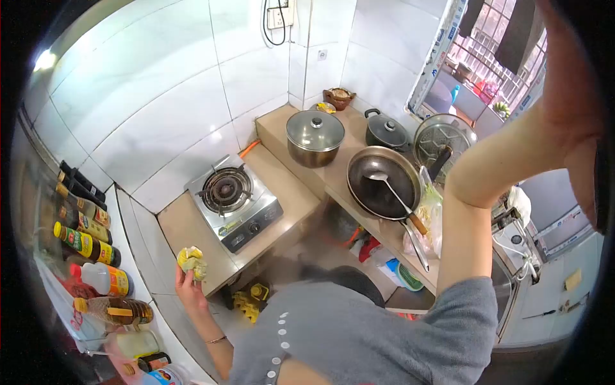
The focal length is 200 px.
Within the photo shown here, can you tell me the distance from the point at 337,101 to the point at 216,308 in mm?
1170

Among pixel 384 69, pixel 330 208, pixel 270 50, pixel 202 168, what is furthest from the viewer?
pixel 330 208

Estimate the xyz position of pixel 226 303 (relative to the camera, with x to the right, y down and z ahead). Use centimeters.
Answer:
(-40.2, 57.1, 76.1)

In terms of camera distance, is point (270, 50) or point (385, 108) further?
point (385, 108)

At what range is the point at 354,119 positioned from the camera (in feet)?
3.215

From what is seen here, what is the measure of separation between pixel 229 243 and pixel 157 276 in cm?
32.7

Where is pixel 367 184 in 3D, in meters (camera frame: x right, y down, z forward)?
(0.234, -0.003, 0.782)

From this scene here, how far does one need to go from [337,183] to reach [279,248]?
54.9 centimetres

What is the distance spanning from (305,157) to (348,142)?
0.263m

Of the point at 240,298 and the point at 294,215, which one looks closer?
the point at 294,215

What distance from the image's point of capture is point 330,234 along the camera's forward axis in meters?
1.236

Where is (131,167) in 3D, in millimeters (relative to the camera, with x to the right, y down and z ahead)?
(-720, -70, 545)

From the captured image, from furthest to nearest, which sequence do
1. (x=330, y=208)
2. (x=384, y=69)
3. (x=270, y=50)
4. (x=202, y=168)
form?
(x=330, y=208)
(x=202, y=168)
(x=384, y=69)
(x=270, y=50)

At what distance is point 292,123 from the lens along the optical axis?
0.815m

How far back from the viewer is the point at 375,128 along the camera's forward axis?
2.819ft

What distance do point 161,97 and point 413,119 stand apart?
3.440 ft

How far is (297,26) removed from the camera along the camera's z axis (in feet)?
2.010

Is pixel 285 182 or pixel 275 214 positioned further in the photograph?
pixel 285 182

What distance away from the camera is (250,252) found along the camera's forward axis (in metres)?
0.764

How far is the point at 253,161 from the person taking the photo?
0.983 m

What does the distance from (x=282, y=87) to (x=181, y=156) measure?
0.595 m

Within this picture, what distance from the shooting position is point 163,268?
0.523 meters

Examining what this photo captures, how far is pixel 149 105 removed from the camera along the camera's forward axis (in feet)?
1.511
